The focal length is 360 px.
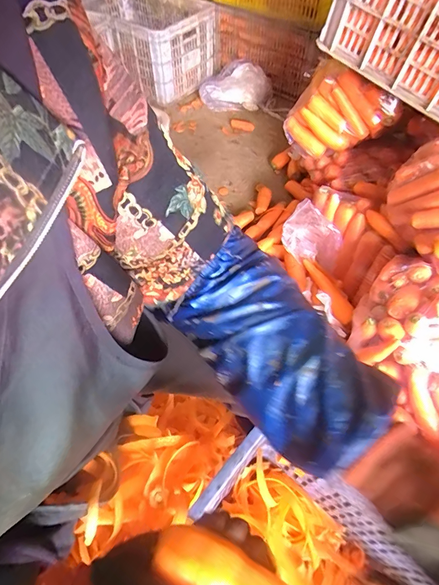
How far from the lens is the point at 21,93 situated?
0.157 meters

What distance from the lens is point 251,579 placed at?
237 mm

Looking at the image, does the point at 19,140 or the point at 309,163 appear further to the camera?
the point at 309,163

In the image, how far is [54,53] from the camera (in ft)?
0.534

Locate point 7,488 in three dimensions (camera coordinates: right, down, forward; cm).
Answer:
(-12.3, 11.3, 20.7)

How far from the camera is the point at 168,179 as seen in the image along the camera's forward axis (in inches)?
9.57

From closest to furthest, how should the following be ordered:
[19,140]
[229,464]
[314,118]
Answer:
1. [19,140]
2. [229,464]
3. [314,118]

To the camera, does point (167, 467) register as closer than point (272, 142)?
Yes

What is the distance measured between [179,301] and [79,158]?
15.2 cm

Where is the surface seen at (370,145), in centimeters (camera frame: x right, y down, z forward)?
(39.2, -38.3, 93.2)

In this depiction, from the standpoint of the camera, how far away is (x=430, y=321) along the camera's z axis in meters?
0.618

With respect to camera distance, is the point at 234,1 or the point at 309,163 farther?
the point at 234,1

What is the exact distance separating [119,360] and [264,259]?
0.146 m

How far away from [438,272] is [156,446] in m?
0.563

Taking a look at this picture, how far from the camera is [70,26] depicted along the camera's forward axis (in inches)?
6.48

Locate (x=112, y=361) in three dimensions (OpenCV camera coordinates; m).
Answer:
(-0.078, 0.051, 0.261)

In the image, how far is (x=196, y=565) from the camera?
9.37 inches

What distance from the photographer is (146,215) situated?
0.234 metres

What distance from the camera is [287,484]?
61.8cm

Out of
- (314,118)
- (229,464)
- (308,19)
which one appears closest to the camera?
(229,464)

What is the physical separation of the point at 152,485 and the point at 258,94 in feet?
4.766

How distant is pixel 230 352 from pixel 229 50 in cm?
167.6

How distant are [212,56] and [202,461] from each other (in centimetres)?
168.0
